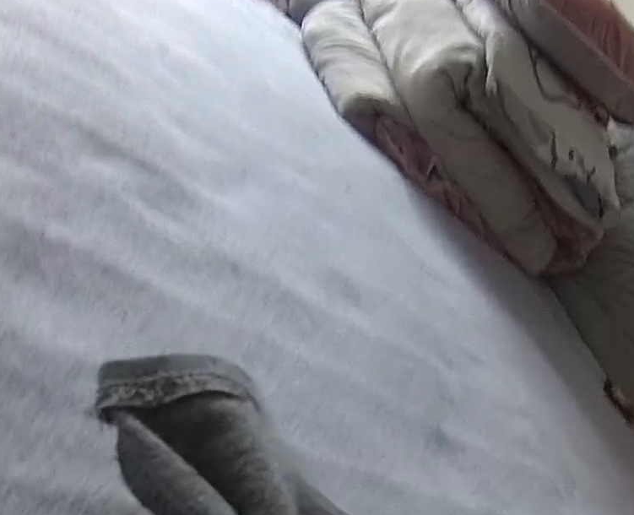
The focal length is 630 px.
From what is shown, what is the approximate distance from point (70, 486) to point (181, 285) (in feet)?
0.454

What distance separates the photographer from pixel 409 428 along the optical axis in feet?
1.136

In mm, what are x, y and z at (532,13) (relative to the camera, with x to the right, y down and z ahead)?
(304, -355, 812)

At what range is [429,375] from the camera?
427 mm

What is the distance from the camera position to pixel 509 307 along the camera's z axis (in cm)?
79.4

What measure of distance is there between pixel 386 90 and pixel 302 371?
729 mm

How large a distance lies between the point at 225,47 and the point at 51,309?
2.058ft

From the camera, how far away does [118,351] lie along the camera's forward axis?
0.717 ft

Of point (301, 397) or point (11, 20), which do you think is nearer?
point (301, 397)

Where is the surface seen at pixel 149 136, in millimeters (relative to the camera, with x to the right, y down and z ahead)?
(-104, -80, 389)

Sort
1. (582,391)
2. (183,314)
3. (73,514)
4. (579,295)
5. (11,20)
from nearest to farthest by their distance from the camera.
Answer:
(73,514) → (183,314) → (11,20) → (582,391) → (579,295)

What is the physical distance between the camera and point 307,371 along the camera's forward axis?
0.311 metres

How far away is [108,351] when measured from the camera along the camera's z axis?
214 millimetres

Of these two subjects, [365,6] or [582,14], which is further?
[365,6]

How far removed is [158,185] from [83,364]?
6.57 inches

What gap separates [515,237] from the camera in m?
1.061

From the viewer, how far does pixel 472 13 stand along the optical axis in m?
0.949

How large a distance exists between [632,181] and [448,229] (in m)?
0.616

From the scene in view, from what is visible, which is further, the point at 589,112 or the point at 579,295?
the point at 579,295

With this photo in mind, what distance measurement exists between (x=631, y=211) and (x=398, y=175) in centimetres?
60.3

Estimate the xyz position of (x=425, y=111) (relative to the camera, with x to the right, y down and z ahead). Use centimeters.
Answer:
(16.1, -22.1, 91.7)

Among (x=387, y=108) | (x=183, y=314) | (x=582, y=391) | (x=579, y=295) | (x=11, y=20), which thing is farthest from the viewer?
(x=579, y=295)

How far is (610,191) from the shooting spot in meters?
1.009
